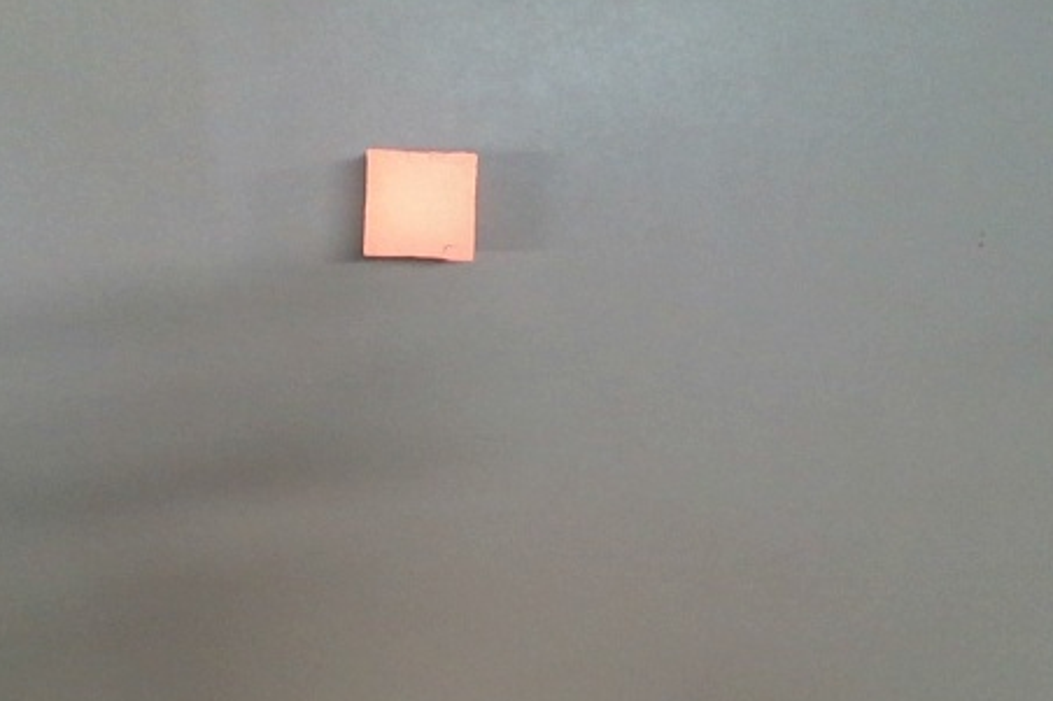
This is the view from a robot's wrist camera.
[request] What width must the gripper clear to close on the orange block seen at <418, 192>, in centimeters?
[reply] approx. 7cm
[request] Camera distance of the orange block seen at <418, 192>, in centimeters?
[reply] approx. 55cm
